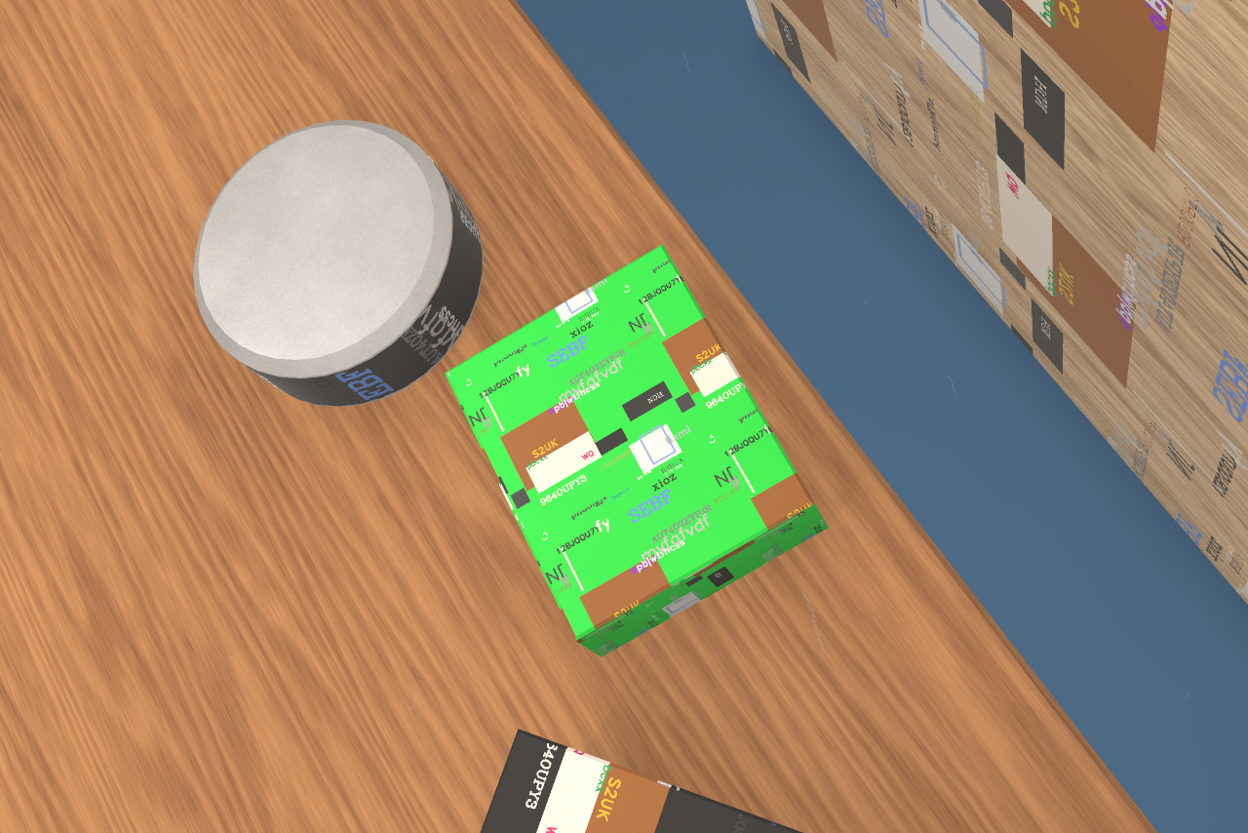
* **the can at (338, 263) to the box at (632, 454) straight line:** 10.9 centimetres
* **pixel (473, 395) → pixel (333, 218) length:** 7.3 centimetres
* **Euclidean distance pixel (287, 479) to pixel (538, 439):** 9.5 centimetres
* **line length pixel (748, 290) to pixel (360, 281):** 79.5 centimetres
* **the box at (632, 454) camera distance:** 41.5 centimetres
